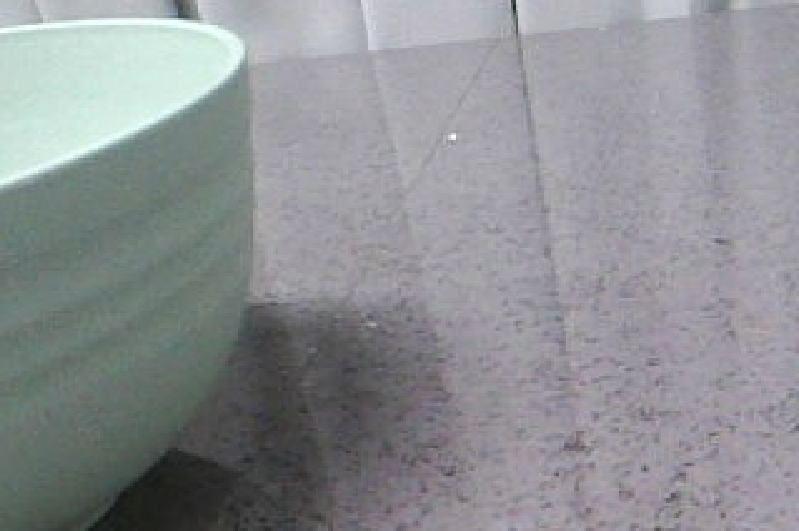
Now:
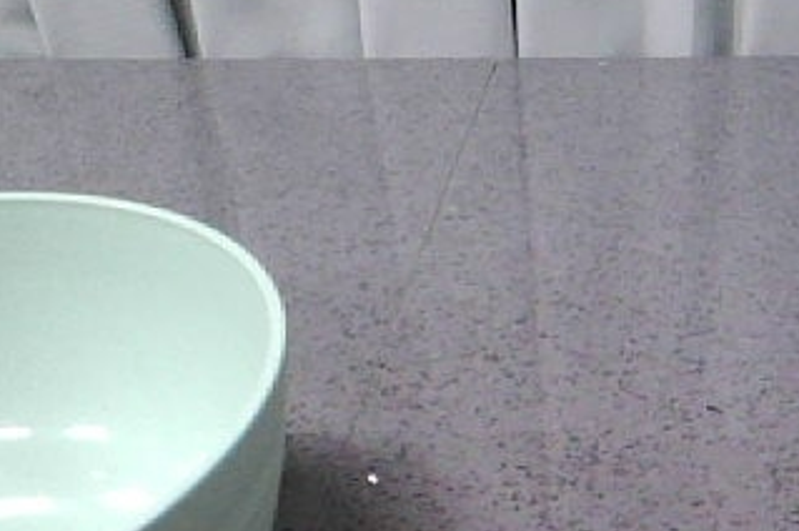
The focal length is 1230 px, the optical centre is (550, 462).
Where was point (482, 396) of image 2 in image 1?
[483, 258]
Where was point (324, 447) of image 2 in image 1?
[322, 306]
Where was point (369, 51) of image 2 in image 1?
[373, 44]
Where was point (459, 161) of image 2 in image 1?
[461, 106]
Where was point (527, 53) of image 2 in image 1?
[528, 30]
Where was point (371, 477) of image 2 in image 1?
[370, 323]
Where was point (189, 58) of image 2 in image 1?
hidden
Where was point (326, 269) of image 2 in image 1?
[329, 190]
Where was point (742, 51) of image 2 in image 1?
[740, 3]
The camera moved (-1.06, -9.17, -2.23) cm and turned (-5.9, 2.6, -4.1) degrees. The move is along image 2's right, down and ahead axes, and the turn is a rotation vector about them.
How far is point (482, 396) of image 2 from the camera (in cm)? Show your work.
In image 1: (483, 258)
Lens distortion: small
With the camera's turn undone = (483, 258) rotated by (5.9, -2.6, 4.1) degrees = (444, 118)
Disparity in y = 118 - 396 = -278 px
Pixels from centre = 118 - 462 = -344 px
Depth = (focal length * move down - pixels from centre * move ahead) / disparity = (1230 * (-9.17) - (-344) * (-2.23)) / (-278) = (-11279.1 - 767.12) / (-278) = -12046.22 / (-278) = 43.3 cm
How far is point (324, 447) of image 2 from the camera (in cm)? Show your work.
In image 1: (322, 306)
Lens distortion: small
With the camera's turn undone = (322, 306) rotated by (5.9, -2.6, 4.1) degrees = (275, 155)
Disparity in y = 155 - 447 = -292 px
Pixels from centre = 155 - 462 = -307 px
Depth = (focal length * move down - pixels from centre * move ahead) / disparity = (1230 * (-9.17) - (-307) * (-2.23)) / (-292) = (-11279.1 - 684.61) / (-292) = -11963.71 / (-292) = 41.0 cm
